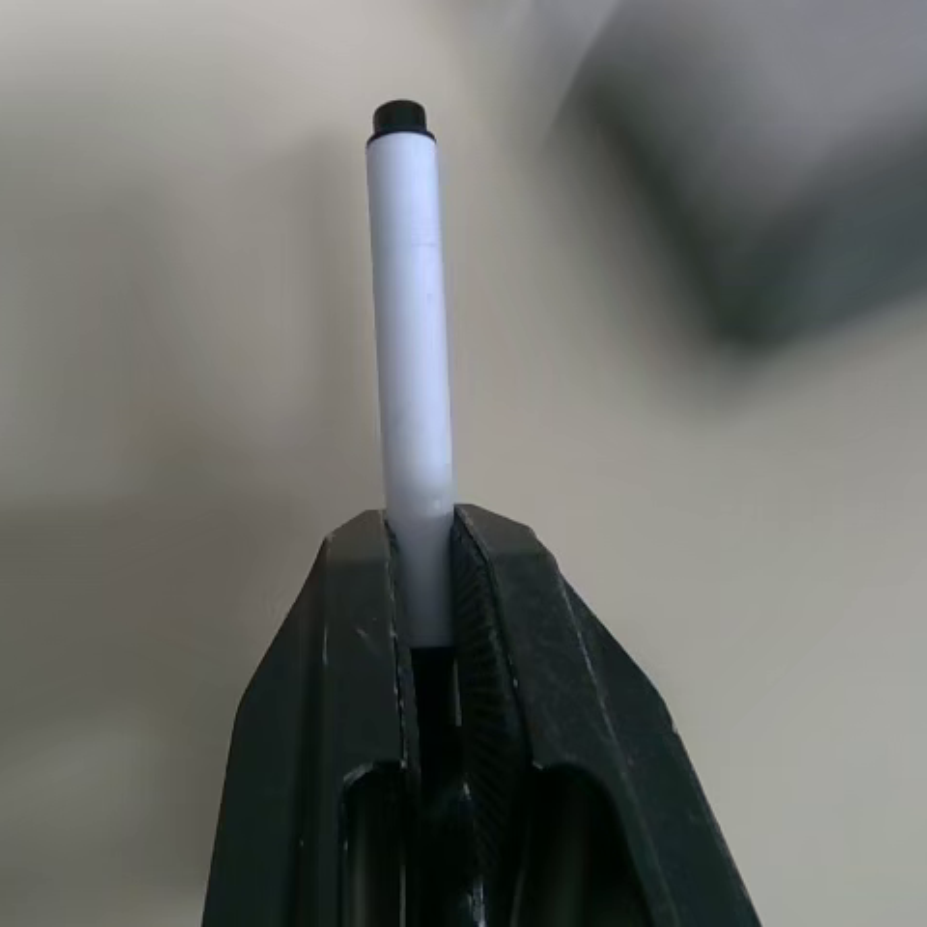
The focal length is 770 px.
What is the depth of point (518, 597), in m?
0.070
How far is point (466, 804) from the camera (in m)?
0.074
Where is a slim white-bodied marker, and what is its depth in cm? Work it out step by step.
Pixel: (402, 172)
Edges: (398, 101), (427, 646)
Span in the image = √((427 - 398)² + (646 - 101)²) = 546 px
Actual span ≈ 6.5 cm
Distance from the camera = focal length × actual span / span in the image = 770 × 6.5 / 546 = 9.2 cm
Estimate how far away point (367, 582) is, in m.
0.073
